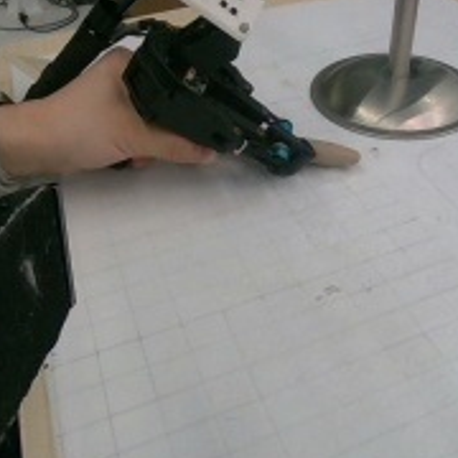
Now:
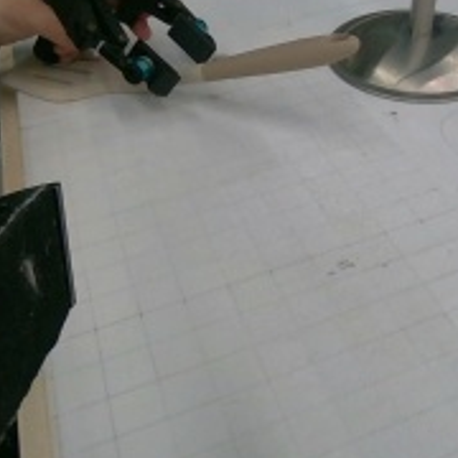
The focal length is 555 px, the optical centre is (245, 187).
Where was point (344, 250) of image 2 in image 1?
[331, 276]
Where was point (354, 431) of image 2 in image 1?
[343, 443]
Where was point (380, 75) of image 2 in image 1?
[362, 113]
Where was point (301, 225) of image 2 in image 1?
[290, 253]
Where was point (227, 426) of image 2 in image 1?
[223, 441]
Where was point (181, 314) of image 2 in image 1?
[178, 337]
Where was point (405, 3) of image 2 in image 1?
[384, 47]
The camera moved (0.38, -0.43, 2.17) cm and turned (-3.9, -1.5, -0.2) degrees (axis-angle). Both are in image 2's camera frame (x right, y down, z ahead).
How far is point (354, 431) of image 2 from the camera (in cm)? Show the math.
In image 1: (343, 443)
Lens distortion: small
Without the rotation = (343, 443) rotated by (3.9, 1.5, 0.2) degrees = (354, 400)
Shift in y = 400 − 431 = -31 px
Pixels from centre = 400 − 187 = 213 px
Depth = (focal length × move down − pixels from centre × move ahead) ÷ shift = (555 × (-0.43) − 213 × 2.17) ÷ (-31) = (-238.65 − 462.21) ÷ (-31) = -700.86 ÷ (-31) = 22.6 cm
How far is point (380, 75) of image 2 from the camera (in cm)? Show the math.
In image 1: (362, 113)
Lens distortion: small
Without the rotation = (362, 113) rotated by (3.9, 1.5, 0.2) degrees = (379, 74)
Shift in x = 379 − 380 = -1 px, too small to triangulate
Estimated depth ≈ 43.0 cm
